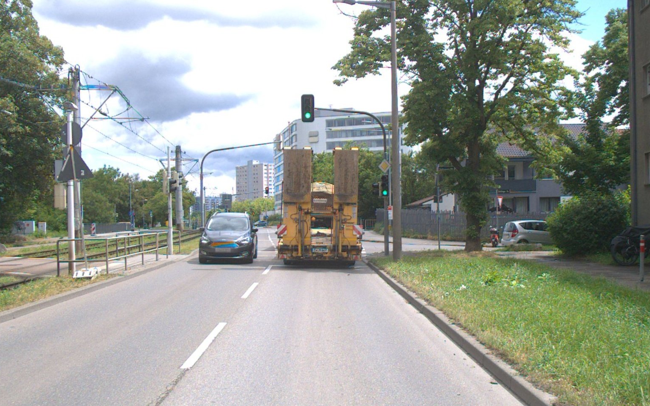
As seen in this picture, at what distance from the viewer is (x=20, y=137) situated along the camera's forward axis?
1679 inches

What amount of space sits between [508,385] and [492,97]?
19324 millimetres

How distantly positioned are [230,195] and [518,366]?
223ft

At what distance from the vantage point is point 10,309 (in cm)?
1073

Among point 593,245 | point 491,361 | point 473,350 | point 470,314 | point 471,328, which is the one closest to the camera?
point 491,361

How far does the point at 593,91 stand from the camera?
107 feet

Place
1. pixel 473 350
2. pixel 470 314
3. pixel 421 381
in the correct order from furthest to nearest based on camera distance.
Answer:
pixel 470 314, pixel 473 350, pixel 421 381

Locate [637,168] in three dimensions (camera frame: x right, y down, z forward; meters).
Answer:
(10.71, -1.12, 23.36)

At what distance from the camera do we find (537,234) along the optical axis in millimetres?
35575

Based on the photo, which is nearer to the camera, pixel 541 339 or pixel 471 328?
pixel 541 339

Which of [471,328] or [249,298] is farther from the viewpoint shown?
[249,298]

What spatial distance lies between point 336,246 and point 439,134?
776cm

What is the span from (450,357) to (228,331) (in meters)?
3.11

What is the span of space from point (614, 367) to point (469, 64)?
59.2 feet

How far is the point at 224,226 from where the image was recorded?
2503 cm

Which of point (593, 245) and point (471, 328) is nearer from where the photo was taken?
point (471, 328)

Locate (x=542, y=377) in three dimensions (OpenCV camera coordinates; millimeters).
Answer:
(1935, 1475, 6038)

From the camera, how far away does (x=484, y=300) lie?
10558 millimetres

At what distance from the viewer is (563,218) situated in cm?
2331

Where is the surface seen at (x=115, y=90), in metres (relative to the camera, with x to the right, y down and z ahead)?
(-9.50, -4.86, 31.04)

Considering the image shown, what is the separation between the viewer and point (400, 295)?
13626 mm

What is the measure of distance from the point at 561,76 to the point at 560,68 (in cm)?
62

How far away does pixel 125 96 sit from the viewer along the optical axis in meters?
32.5
